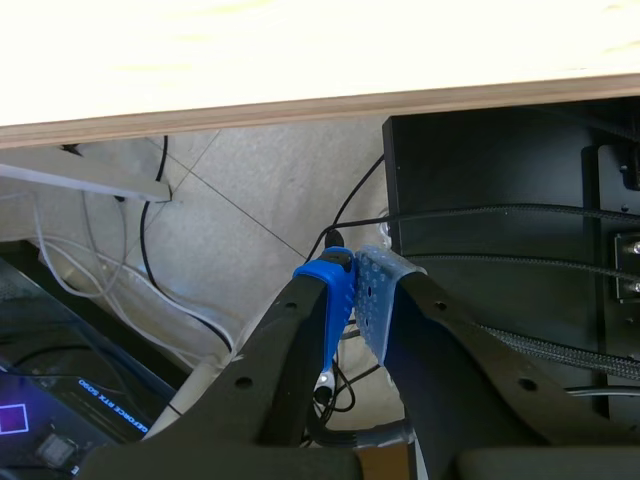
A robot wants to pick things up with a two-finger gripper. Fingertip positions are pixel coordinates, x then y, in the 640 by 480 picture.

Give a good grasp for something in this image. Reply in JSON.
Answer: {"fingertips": [[447, 193], [455, 233]]}

